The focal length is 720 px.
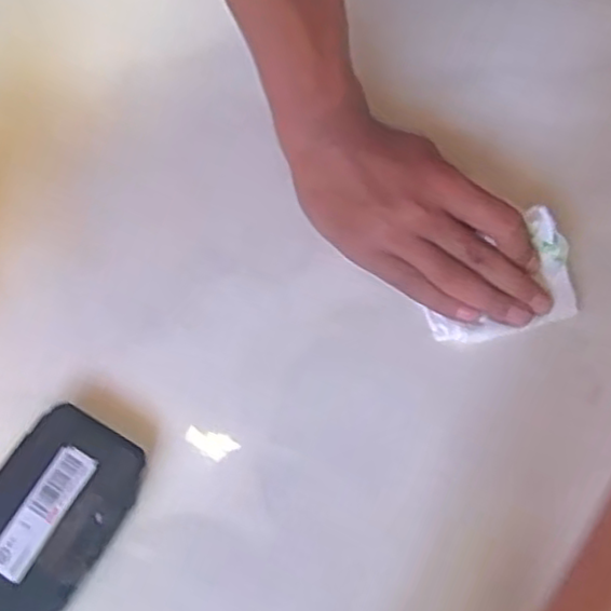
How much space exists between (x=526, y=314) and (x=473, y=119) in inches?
6.63

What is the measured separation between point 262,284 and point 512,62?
0.27 meters

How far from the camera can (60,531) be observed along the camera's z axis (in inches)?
15.01

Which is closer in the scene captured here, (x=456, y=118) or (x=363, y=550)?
(x=363, y=550)

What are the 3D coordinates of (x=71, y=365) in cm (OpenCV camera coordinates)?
(-14.7, 3.8, 43.6)

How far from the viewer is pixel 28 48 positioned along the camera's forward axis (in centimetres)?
53.4

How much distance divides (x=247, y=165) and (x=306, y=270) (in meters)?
0.08

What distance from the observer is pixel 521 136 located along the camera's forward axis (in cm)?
55.3

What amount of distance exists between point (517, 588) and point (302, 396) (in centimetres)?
16.4

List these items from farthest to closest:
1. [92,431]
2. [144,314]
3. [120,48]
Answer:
1. [120,48]
2. [144,314]
3. [92,431]

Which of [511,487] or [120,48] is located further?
[120,48]

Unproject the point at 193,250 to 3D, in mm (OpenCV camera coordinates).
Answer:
(-75, -35, 477)

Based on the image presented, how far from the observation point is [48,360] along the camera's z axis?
43.3 cm

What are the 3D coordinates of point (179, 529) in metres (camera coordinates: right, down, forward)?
(-0.075, 0.133, 0.411)

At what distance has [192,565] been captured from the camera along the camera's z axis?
1.328 feet

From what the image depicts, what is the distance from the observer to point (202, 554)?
0.41 metres

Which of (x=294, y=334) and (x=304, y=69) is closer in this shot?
(x=304, y=69)

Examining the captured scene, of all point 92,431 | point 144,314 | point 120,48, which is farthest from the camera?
point 120,48

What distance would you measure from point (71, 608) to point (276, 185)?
0.30m

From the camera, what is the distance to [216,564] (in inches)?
16.04

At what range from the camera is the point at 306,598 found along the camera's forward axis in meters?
0.41

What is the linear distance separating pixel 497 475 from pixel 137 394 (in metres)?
0.23

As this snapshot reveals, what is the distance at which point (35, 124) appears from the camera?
0.51 metres
